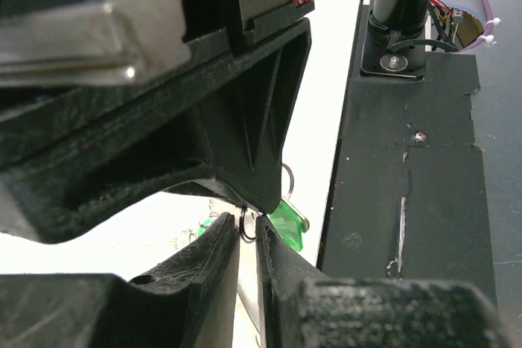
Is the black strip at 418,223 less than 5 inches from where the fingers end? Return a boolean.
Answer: False
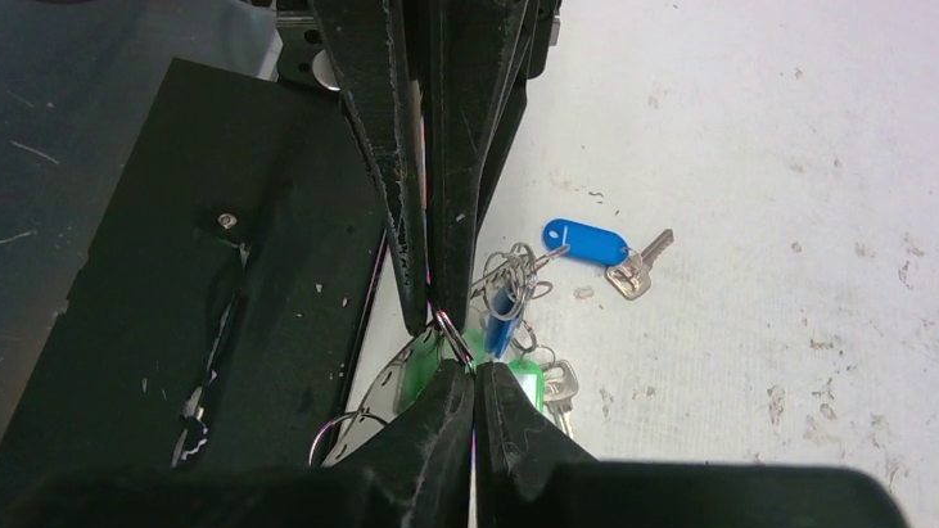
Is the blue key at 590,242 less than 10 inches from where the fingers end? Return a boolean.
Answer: True
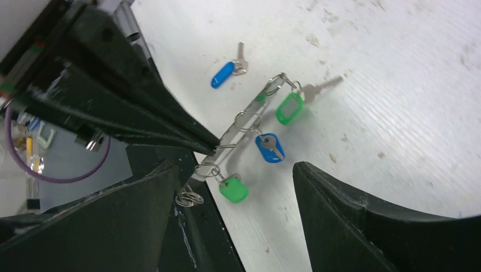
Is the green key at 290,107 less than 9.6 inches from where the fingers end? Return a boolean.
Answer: True
